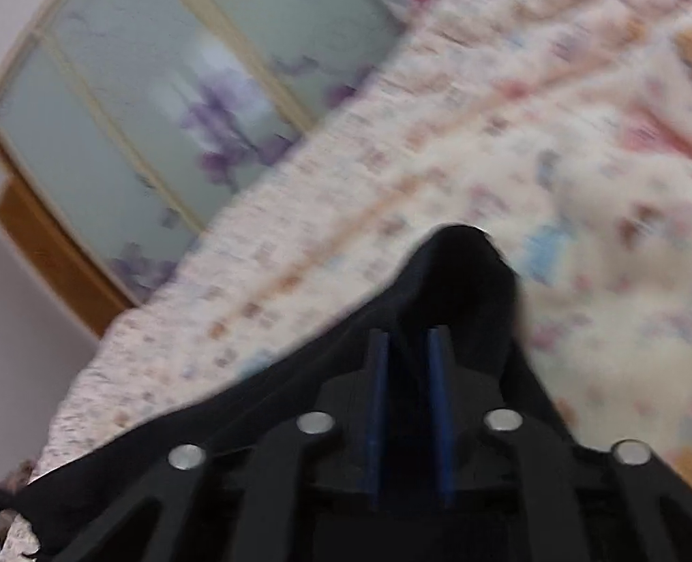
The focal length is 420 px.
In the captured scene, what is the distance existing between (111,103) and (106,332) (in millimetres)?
2060

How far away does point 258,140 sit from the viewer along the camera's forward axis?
6.965ft

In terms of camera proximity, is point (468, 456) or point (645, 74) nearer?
point (468, 456)

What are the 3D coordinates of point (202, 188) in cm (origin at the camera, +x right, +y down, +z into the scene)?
(-81.5, -49.7, 222.9)

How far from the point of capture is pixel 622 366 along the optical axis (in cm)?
12.8

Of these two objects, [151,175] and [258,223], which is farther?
[151,175]

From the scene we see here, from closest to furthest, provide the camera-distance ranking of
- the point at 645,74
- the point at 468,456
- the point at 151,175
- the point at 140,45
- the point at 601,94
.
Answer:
the point at 468,456, the point at 645,74, the point at 601,94, the point at 140,45, the point at 151,175

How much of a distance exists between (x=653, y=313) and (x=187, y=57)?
2342mm

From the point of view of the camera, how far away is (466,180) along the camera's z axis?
0.315 meters

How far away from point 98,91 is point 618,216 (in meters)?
2.581

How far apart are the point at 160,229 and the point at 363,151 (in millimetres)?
2006

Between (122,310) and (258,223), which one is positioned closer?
(258,223)

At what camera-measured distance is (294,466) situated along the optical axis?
6.8 cm

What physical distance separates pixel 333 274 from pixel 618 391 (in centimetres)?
30.2

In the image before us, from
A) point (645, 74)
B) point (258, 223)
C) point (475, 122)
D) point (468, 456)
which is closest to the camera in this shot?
point (468, 456)

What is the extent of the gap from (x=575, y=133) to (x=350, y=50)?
202.3 centimetres

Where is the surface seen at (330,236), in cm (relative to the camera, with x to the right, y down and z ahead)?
(-1.7, -4.8, 44.8)

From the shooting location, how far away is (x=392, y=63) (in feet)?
2.998

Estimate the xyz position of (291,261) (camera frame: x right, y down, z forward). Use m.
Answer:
(-0.064, -0.022, 0.491)

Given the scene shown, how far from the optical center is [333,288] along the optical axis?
381 millimetres

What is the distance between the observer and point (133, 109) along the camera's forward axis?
2.000 m

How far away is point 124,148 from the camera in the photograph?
2099mm

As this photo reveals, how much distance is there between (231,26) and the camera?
72.54 inches
